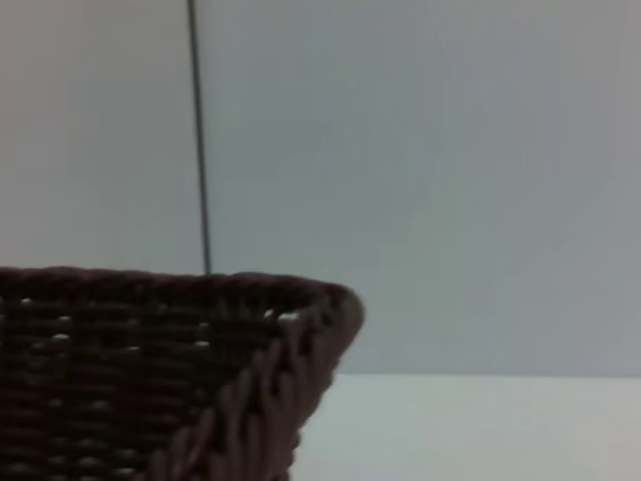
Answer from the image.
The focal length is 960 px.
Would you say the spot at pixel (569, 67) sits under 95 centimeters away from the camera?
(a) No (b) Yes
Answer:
b
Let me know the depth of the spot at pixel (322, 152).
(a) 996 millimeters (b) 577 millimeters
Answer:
b
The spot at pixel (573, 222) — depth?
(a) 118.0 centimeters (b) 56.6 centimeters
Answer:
b
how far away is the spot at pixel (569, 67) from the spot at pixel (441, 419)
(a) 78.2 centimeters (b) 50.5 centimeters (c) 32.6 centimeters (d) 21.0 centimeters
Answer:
d
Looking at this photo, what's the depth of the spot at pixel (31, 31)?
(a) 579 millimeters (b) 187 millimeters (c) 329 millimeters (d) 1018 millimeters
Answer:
a
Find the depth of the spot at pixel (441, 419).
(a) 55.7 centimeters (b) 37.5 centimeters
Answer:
a
